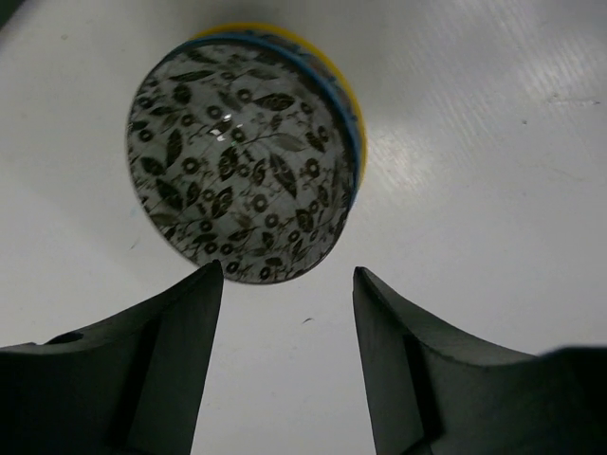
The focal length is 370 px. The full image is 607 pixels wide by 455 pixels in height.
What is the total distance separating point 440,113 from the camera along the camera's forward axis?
8.87 inches

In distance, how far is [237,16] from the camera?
0.216 meters

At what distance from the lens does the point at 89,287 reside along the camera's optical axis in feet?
1.179

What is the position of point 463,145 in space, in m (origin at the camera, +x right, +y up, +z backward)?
(0.102, 0.053, -0.233)

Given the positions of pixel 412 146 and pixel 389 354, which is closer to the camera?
pixel 389 354

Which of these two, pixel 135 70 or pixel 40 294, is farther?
pixel 40 294

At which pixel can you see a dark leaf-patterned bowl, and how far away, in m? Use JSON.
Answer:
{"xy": [242, 160], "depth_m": 0.222}

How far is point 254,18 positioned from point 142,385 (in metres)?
0.208

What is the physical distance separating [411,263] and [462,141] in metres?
0.098

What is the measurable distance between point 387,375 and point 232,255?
0.134 meters

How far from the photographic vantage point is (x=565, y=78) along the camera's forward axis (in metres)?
0.205

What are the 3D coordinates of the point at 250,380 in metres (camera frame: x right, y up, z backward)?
(-0.054, -0.160, -0.393)

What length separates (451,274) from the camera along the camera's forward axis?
284mm

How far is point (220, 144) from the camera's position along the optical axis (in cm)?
21.7

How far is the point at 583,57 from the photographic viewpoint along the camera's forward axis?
0.652 feet

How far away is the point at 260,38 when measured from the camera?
0.505ft

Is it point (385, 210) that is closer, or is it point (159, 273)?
point (385, 210)

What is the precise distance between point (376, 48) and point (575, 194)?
159 mm
